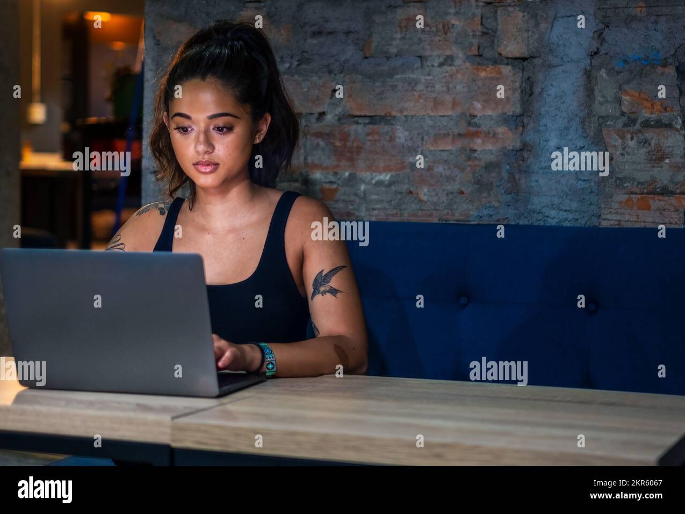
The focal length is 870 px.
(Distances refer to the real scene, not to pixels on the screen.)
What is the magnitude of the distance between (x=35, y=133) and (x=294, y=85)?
24.0 feet

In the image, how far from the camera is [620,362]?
5.85 ft

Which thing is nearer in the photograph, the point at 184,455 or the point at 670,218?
the point at 184,455

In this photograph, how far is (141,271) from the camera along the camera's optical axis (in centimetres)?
115

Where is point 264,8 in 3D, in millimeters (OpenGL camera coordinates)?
(-213, 675, -2353)

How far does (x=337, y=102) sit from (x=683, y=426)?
1425mm

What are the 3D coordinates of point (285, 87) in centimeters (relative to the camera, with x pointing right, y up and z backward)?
(-15, 45, -230)

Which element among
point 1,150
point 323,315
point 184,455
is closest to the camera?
point 184,455

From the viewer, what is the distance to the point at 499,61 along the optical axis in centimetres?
213

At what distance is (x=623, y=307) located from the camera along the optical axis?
5.86 feet

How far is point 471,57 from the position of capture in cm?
215

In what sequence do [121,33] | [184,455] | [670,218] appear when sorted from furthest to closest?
[121,33] > [670,218] > [184,455]

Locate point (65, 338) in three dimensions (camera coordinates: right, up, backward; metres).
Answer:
(-0.39, -0.11, -1.21)

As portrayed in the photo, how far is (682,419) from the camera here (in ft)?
3.58

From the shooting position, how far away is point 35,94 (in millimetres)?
8773

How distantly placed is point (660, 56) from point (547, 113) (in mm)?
280

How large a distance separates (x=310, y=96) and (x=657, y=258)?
0.99m

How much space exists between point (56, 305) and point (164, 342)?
17 cm

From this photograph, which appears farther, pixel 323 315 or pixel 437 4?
pixel 437 4

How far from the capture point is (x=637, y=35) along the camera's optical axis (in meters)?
2.01

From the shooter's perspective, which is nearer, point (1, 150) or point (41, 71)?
point (1, 150)

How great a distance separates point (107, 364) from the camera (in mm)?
1210

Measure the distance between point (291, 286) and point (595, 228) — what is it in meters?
0.65
